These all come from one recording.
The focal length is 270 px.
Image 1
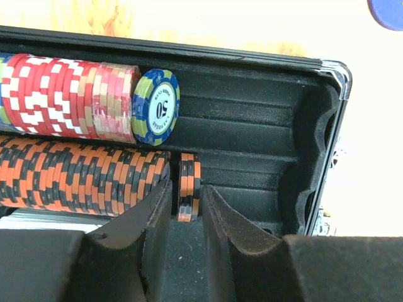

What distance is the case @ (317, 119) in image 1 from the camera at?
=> Approximately 147 mm.
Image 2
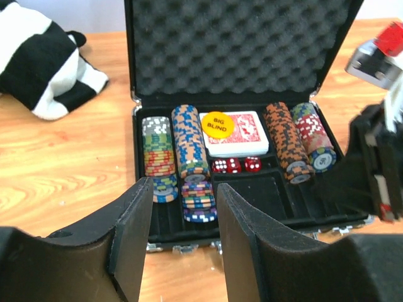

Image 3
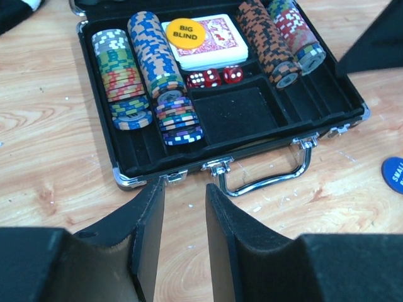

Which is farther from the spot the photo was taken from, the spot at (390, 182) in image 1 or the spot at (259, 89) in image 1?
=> The spot at (390, 182) in image 1.
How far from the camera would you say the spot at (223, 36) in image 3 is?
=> Approximately 339 mm.
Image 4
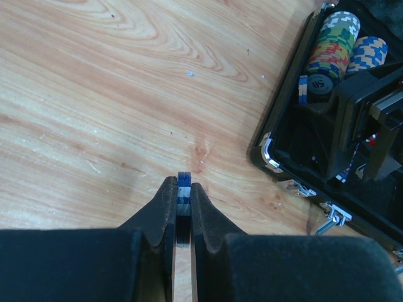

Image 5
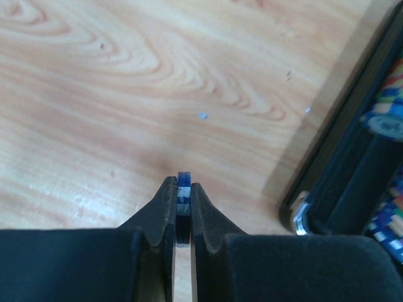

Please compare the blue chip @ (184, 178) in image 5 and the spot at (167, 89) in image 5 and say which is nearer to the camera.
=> The blue chip @ (184, 178) in image 5.
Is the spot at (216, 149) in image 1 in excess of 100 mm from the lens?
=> Yes.
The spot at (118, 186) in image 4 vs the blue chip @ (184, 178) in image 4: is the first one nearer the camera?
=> No.
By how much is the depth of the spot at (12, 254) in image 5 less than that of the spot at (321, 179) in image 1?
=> 123 mm.
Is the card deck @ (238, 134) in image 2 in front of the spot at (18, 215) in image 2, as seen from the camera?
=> No.
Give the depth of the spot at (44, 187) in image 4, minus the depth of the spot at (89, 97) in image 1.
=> 74 mm.
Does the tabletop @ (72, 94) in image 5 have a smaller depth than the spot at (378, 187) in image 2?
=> Yes.
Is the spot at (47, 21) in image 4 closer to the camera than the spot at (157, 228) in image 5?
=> No.
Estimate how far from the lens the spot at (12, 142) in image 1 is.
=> Approximately 139 mm.
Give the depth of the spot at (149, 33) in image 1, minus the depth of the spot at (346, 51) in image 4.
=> -123 mm.
